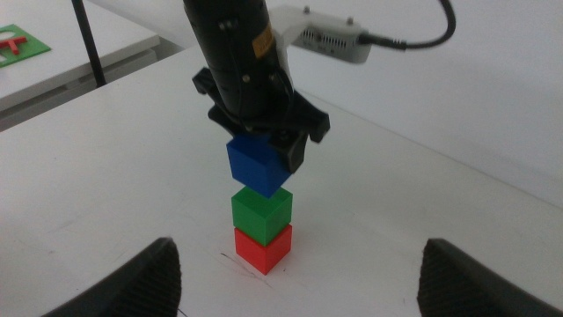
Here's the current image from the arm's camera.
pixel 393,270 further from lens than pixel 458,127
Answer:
no
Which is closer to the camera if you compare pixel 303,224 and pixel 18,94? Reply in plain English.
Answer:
From the camera's viewpoint, the closer of pixel 303,224 and pixel 18,94 is pixel 303,224.
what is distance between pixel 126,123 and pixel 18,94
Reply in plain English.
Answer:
The distance separating pixel 126,123 and pixel 18,94 is roughly 9.0 inches.
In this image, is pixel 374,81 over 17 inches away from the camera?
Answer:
yes
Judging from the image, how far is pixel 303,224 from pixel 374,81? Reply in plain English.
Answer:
A string stretched from pixel 303,224 to pixel 374,81 would measure 11.2 inches.
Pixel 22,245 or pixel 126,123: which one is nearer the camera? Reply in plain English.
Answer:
Comparing pixel 22,245 and pixel 126,123, the smaller distance from the camera belongs to pixel 22,245.
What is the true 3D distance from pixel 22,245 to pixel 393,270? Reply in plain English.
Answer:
Straight-line distance, pixel 22,245 to pixel 393,270: 18.7 inches.
